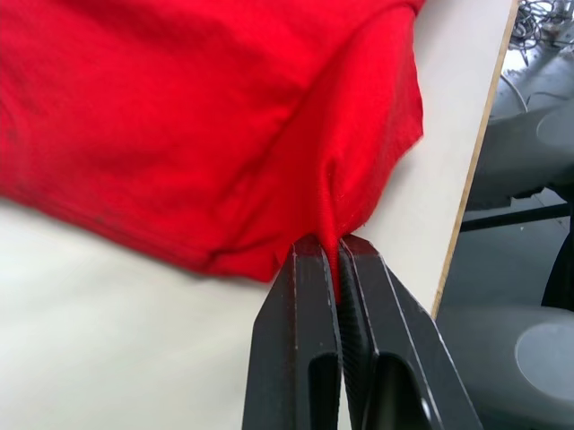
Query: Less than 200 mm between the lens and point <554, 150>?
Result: No
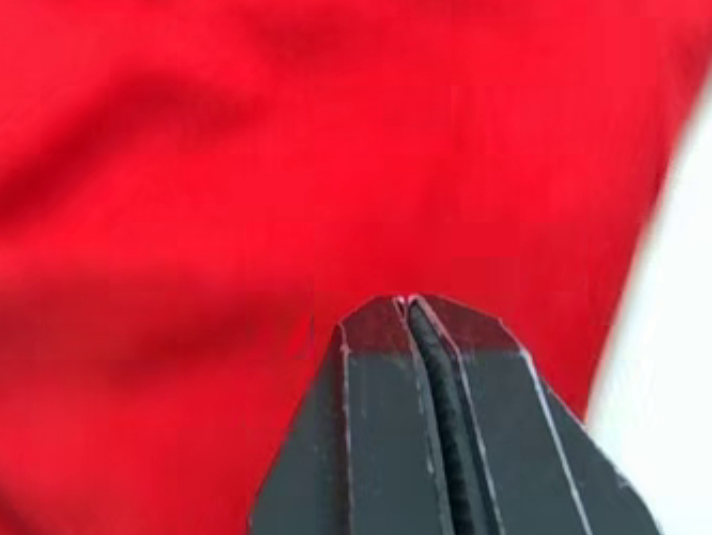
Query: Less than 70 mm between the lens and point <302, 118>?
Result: No
